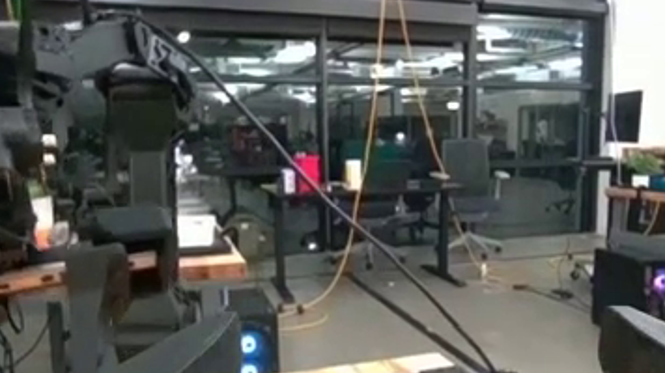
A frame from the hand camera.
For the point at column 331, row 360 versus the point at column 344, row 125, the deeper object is the point at column 344, row 125.
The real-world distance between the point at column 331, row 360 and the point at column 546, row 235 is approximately 3.19m.
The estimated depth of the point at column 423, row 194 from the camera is 5.06m.
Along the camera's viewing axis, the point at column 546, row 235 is 5.65m out.
